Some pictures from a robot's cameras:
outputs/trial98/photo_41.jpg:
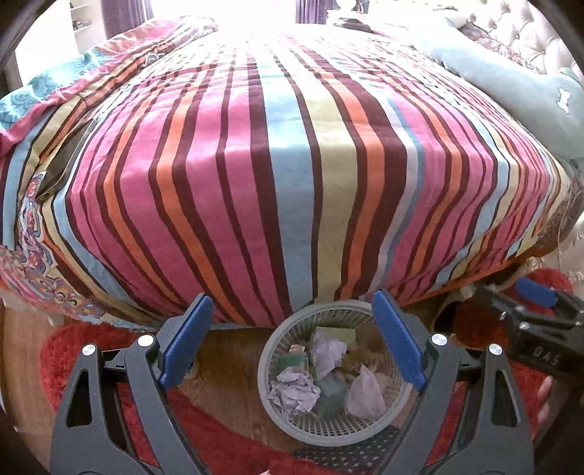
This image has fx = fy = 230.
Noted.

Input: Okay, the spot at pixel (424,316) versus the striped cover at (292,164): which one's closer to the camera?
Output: striped cover at (292,164)
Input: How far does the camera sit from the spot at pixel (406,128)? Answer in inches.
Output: 6.6
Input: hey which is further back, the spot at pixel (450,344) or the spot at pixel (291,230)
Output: spot at pixel (291,230)
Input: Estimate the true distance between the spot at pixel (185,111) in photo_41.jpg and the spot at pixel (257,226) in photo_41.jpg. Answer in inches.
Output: 5.4
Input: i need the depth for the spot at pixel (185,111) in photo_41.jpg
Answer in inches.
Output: 7.0
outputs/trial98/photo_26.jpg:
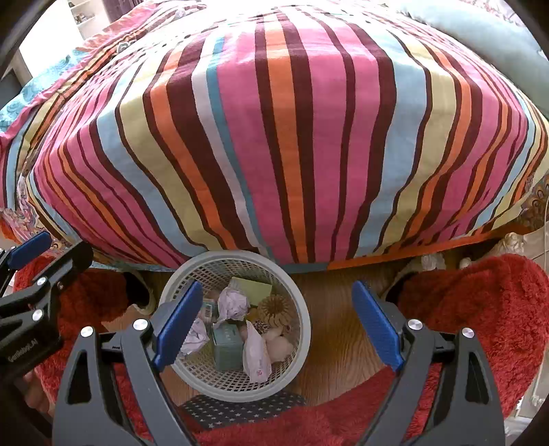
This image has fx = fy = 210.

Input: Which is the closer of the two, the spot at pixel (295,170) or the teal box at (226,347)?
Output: spot at pixel (295,170)
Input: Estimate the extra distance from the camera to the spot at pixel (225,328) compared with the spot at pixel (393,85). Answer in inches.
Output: 7.7
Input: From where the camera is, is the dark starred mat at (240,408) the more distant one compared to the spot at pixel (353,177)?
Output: Yes.
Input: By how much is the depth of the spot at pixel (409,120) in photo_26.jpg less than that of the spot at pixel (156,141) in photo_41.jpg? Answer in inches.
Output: 1.0
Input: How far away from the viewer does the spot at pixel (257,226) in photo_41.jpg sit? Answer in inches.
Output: 7.5
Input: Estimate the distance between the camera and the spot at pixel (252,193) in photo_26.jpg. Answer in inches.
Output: 8.3
